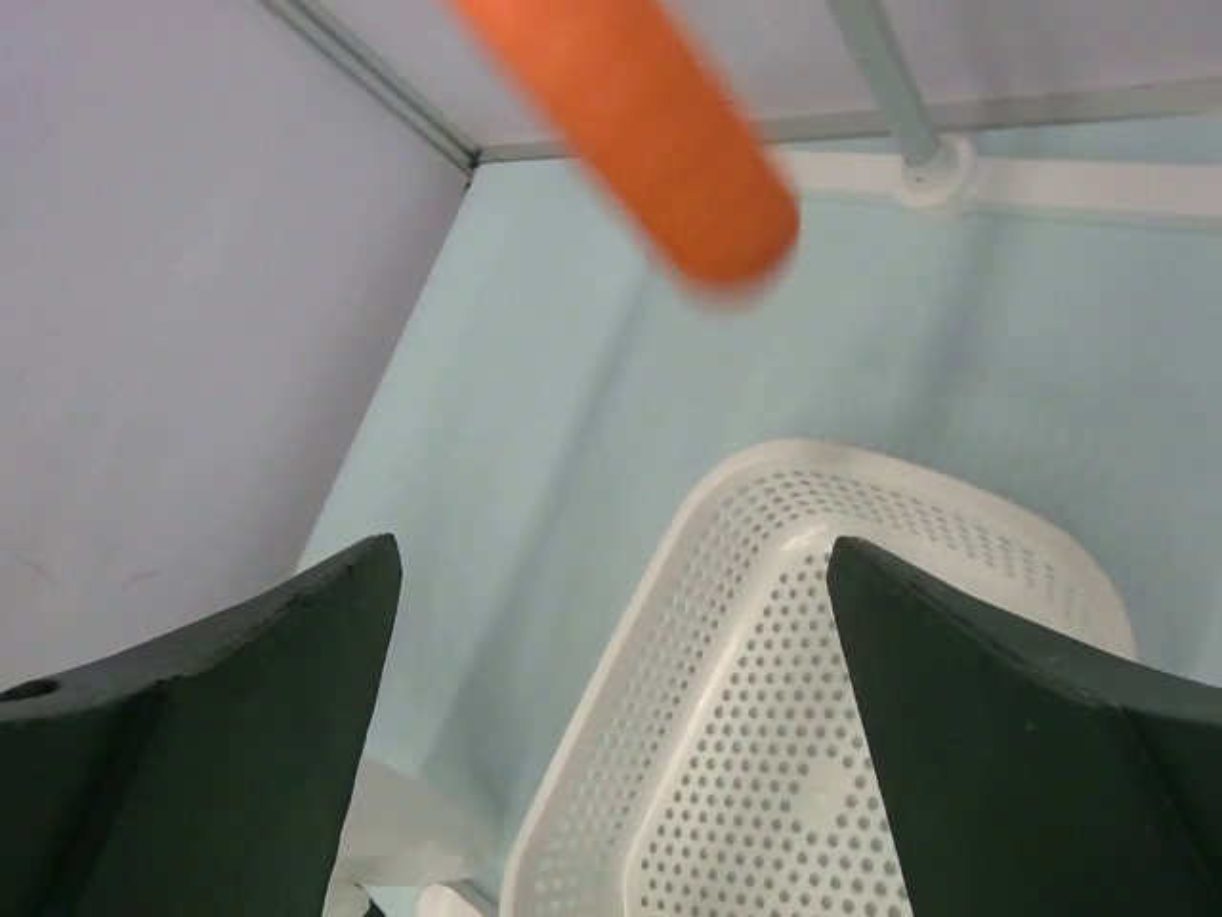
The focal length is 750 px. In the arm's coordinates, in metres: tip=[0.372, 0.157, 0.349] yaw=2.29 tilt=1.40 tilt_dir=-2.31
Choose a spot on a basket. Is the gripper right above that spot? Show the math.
Basket: pixel (711, 788)
Going straight down, the gripper lands at: (977, 728)
Offset right in the picture ≈ -0.162 m
Offset up in the picture ≈ -0.022 m
Picture right, in the arm's axes = (cos(yaw), sin(yaw)) = (cos(2.29), sin(2.29)) = (-0.659, 0.752)
Picture up, in the arm's axes = (-sin(yaw), cos(yaw)) = (-0.752, -0.659)
Move = offset right * picture right + offset up * picture up = -0.162 * (-0.659, 0.752) + (-0.022) * (-0.752, -0.659) = (0.123, -0.107) m
Target = tip + move = (0.372, 0.157) + (0.123, -0.107) = (0.495, 0.050) m
Distance to move = sqrt(0.123^2 + (-0.107)^2) = 0.163 m
Lined up (within 0.02 m)? 0.163 >= 0.02, so no
